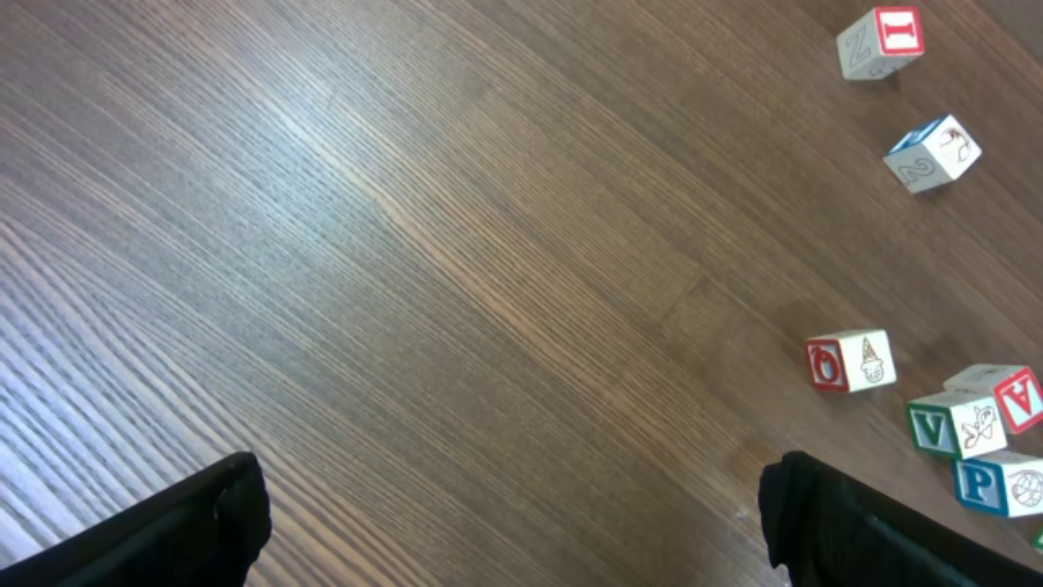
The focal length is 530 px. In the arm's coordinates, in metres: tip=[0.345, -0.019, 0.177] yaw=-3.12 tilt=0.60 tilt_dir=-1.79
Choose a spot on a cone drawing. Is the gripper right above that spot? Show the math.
Cone drawing: pixel (871, 354)
Spot straight below the gripper: (463, 402)
Gap right in the picture ≈ 0.219 m
Gap up in the picture ≈ 0.027 m
Picture right, in the arm's axes = (cos(yaw), sin(yaw)) = (cos(-3.12), sin(-3.12)) = (-1.000, -0.022)
Picture up, in the arm's axes = (-sin(yaw), cos(yaw)) = (0.022, -1.000)
Move = gap right * picture right + gap up * picture up = 0.219 * (-1.000, -0.022) + 0.027 * (0.022, -1.000) = (-0.218, -0.032) m
Goal = tip + move = (0.345, -0.019) + (-0.218, -0.032) = (0.127, -0.051) m
Distance to move = sqrt((-0.218)^2 + (-0.032)^2) = 0.220 m
Lined up (within 0.02 m)? 0.220 >= 0.02, so no
